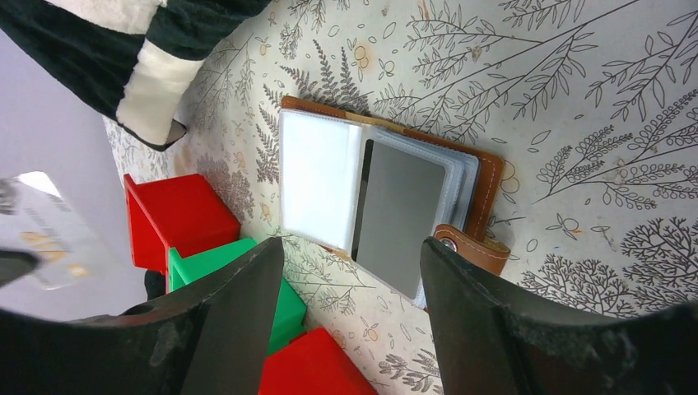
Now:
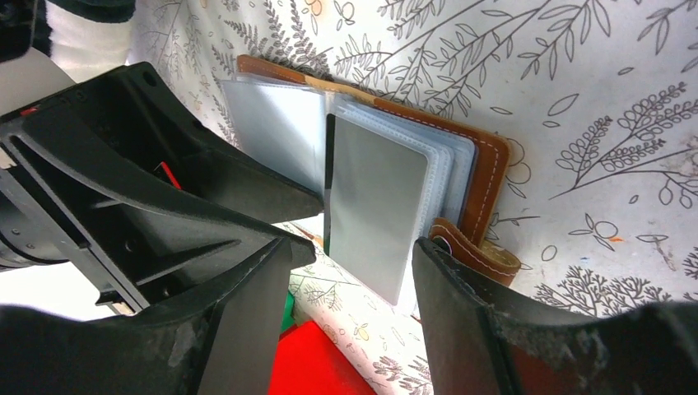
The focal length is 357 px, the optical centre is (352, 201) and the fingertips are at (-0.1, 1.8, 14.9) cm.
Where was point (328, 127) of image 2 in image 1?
[365, 150]
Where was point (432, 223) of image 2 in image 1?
[439, 227]
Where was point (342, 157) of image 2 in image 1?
[375, 173]
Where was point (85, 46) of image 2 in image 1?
[159, 76]
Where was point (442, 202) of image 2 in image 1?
[454, 203]
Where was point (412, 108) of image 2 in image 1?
[434, 137]
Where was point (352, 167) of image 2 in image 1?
[383, 180]
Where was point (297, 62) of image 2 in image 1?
[341, 100]
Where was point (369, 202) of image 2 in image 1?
[394, 208]
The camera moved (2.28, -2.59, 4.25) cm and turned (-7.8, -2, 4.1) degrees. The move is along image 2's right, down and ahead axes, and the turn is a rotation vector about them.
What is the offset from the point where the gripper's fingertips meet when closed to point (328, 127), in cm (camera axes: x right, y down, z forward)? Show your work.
Same point in image 1: (365, 150)
Lens distortion: small
Without the rotation = (365, 150) rotated by (7.8, 2, -4.1) degrees = (373, 98)
Parallax in x = 373 − 328 = 45 px
Pixels from centre = 373 − 352 = 21 px
Depth = (focal length × move right − pixels from centre × move ahead) / parallax = (357 × 2.28 − 21 × 4.25) / 45 = (813.96 − 89.25) / 45 = 724.71 / 45 = 16.1 cm
Right of the camera = (x − centre x) × depth / focal length = (328 − 352) × 16.1 / 357 = -1.1 cm
Down from the camera = (y − centre y) × depth / focal length = (127 − 201) × 16.1 / 357 = -3.3 cm
Offset = (right, down, depth) − fingertips = (-1.1, -3.3, 16.1) − (-0.1, 1.8, 14.9) = (-1.0, -5.1, 1.2) cm
Is that point where the fingertips would close? no
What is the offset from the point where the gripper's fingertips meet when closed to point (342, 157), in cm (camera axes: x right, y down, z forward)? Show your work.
Same point in image 1: (375, 173)
Lens distortion: small
Without the rotation = (375, 173) rotated by (7.8, 2, -4.1) degrees = (384, 121)
Parallax in x = 384 − 342 = 42 px
Pixels from centre = 384 − 352 = 32 px
Depth = (focal length × move right − pixels from centre × move ahead) / parallax = (357 × 2.28 − 32 × 4.25) / 42 = (813.96 − 136) / 42 = 677.96 / 42 = 16.1 cm
Right of the camera = (x − centre x) × depth / focal length = (342 − 352) × 16.1 / 357 = -0.5 cm
Down from the camera = (y − centre y) × depth / focal length = (157 − 201) × 16.1 / 357 = -2.0 cm
Offset = (right, down, depth) − fingertips = (-0.5, -2.0, 16.1) − (-0.1, 1.8, 14.9) = (-0.4, -3.8, 1.2) cm
Is that point where the fingertips would close? no
